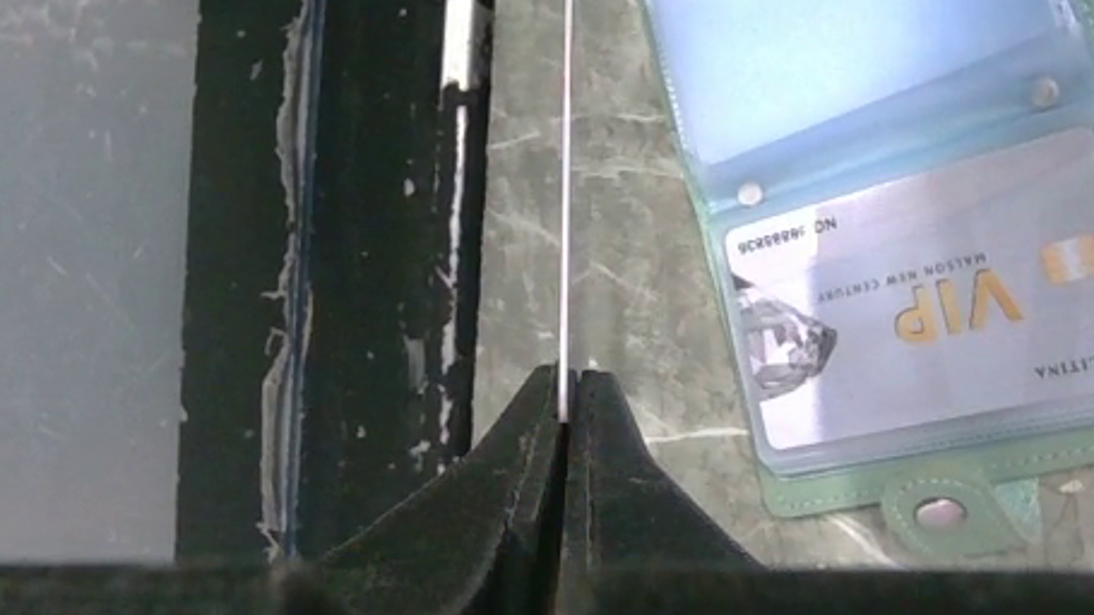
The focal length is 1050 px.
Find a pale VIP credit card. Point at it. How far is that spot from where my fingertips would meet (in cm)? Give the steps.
Where the fingertips would meet: pixel (572, 395), depth: about 14.9 cm
Pale VIP credit card: pixel (943, 294), depth: about 23.6 cm
Ahead = object depth - fingertip depth = 23.6 - 14.9 = 8.7 cm
Right of the fingertips: about 8.1 cm
Down from the fingertips: about -1.2 cm
Total distance = sqrt(ahead^2 + right^2 + down^2) = sqrt(8.7^2 + 8.1^2 + (-1.2)^2) = 11.9 cm
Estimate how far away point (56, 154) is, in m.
0.405
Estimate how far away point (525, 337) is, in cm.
29.8
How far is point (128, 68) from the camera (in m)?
0.382
